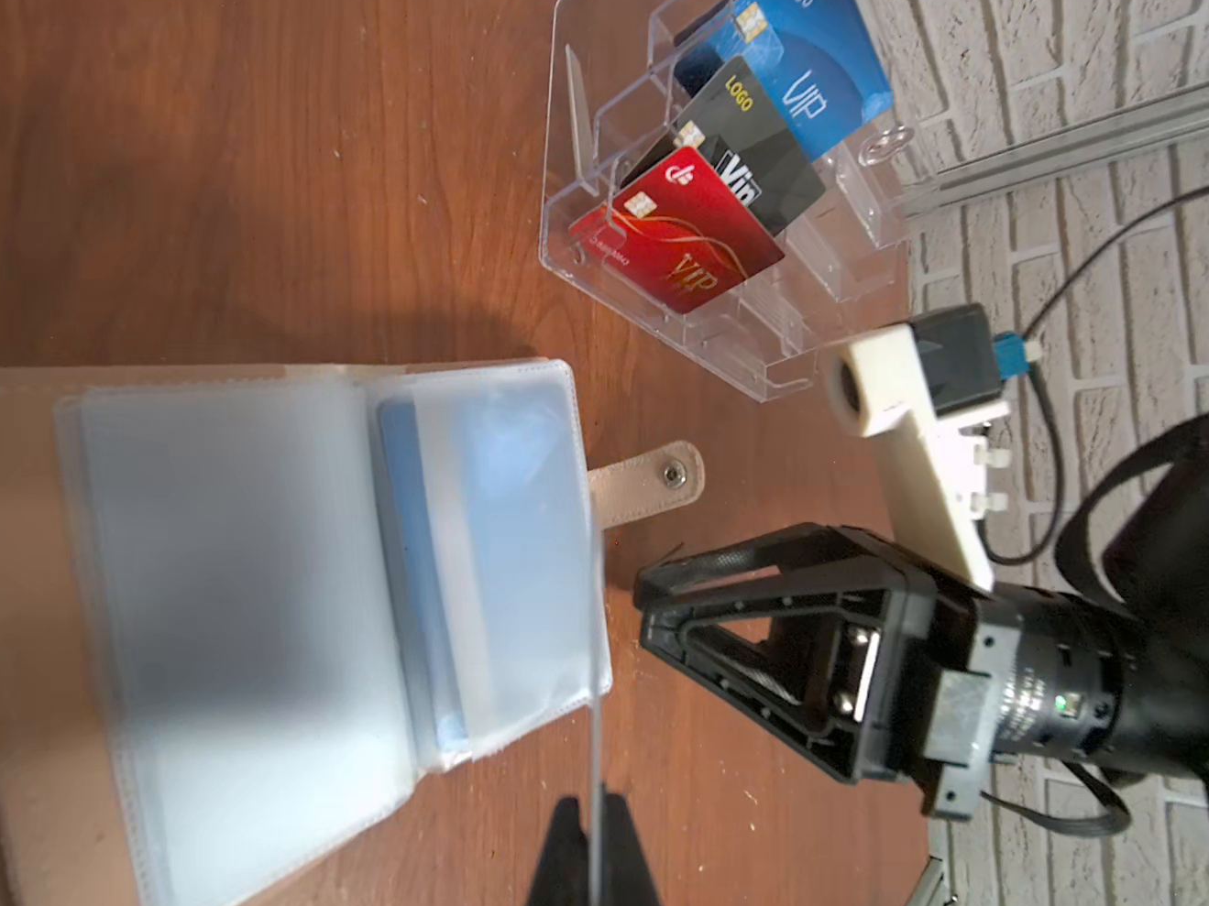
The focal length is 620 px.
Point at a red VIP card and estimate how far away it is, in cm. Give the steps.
Position in the image: (684, 240)
Edges: (630, 279), (734, 196)
Apparent span = √((734 − 630)² + (279 − 196)²) = 133 px
True span ≈ 5.3 cm
Depth = focal length × true span ÷ apparent span = 620 × 5.3 ÷ 133 = 24.7 cm
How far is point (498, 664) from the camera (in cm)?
16.4
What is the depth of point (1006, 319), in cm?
72.8
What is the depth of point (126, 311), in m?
0.126
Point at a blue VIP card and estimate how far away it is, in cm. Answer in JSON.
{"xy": [794, 27], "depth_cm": 21.7}
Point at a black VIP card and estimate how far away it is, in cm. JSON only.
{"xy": [732, 122], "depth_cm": 22.5}
